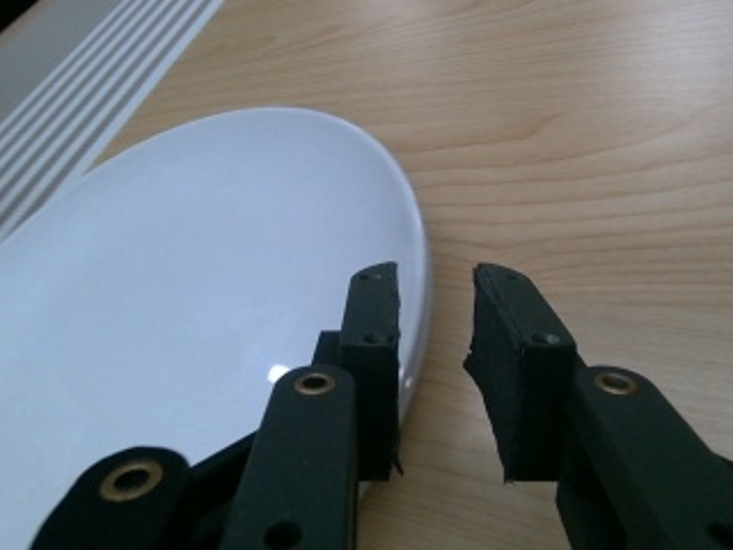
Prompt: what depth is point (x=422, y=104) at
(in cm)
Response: 22.6 cm from the camera.

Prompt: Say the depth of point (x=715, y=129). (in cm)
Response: Point (x=715, y=129) sits about 16.0 cm away.

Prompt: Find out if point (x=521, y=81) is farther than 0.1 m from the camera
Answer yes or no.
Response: yes

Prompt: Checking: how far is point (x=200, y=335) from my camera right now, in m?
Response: Its depth is about 0.186 m.

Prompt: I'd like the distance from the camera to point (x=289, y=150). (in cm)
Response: Roughly 19.6 cm from the viewpoint.

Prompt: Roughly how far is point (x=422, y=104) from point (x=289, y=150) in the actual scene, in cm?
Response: It's about 6.9 cm.

